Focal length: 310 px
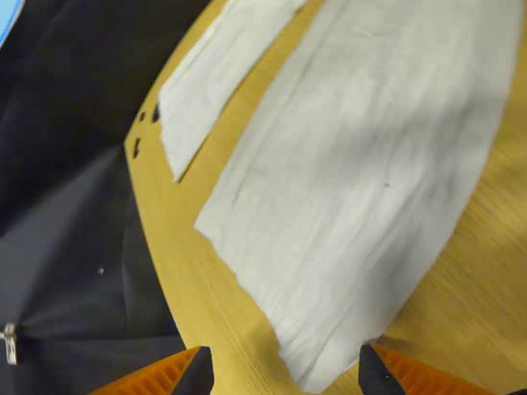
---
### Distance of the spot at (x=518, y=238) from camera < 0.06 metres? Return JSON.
{"answer": false}

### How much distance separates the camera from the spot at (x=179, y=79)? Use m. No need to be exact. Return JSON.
{"answer_m": 0.46}

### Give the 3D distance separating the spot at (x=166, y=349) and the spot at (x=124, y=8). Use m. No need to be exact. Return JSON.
{"answer_m": 0.82}

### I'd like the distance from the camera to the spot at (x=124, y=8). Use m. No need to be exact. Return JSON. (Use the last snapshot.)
{"answer_m": 0.41}

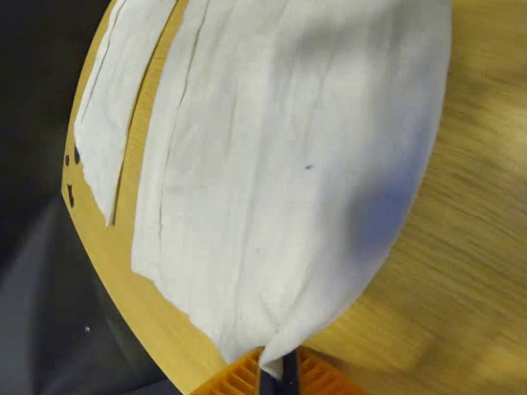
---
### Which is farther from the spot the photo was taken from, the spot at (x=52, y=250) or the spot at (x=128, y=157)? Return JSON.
{"answer": "spot at (x=52, y=250)"}

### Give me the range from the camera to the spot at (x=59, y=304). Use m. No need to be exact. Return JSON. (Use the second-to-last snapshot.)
{"answer_m": 0.53}

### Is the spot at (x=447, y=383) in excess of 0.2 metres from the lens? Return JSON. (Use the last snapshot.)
{"answer": false}

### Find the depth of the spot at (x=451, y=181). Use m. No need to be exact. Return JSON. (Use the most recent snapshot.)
{"answer_m": 0.08}

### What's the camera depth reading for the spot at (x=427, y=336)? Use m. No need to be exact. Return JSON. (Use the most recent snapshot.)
{"answer_m": 0.08}

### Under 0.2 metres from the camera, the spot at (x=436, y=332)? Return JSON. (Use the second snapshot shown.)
{"answer": true}

